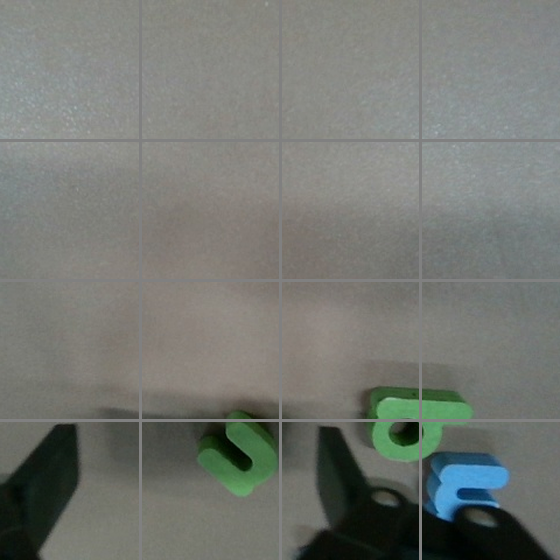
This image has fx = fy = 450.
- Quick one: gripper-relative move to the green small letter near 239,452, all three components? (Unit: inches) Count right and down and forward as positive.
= 0.6, -0.1, 0.0
